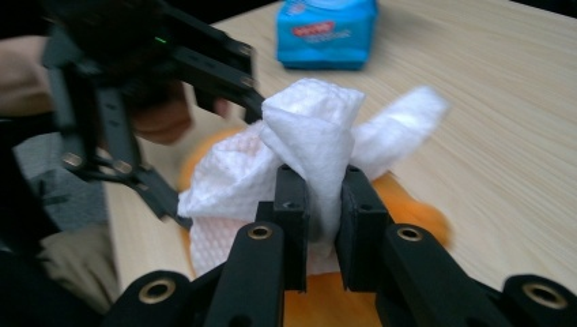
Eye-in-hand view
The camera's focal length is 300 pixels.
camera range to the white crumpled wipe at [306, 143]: 3.4 inches
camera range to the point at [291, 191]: 3.1 inches
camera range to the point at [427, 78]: 13.4 inches
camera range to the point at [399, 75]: 13.8 inches
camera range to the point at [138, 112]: 7.9 inches
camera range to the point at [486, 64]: 13.6 inches
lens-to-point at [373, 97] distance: 12.9 inches
